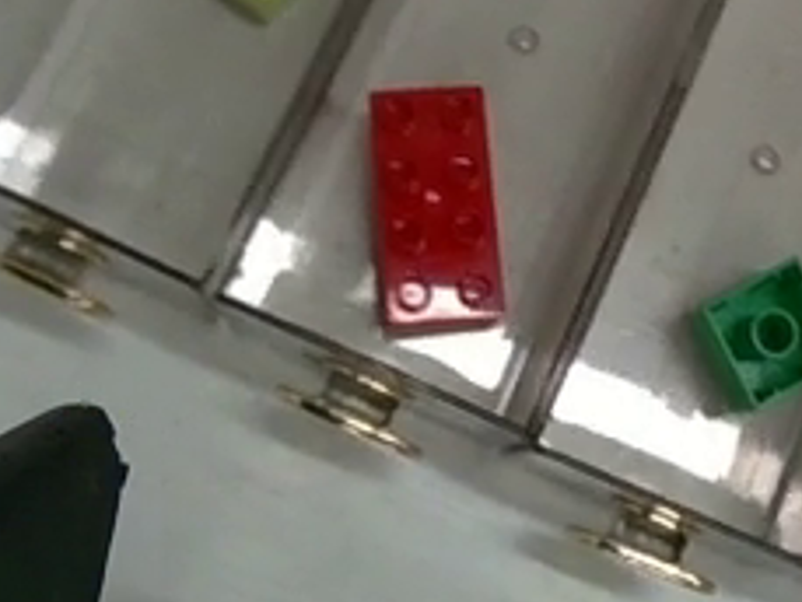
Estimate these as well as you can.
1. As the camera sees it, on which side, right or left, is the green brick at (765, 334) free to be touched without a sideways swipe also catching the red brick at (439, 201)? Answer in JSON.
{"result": "right"}
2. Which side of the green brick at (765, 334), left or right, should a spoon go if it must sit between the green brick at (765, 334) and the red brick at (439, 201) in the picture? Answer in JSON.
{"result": "left"}
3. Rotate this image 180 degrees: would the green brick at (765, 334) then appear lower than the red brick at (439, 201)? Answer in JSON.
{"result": "no"}
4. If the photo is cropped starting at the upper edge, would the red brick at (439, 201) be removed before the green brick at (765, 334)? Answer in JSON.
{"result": "yes"}
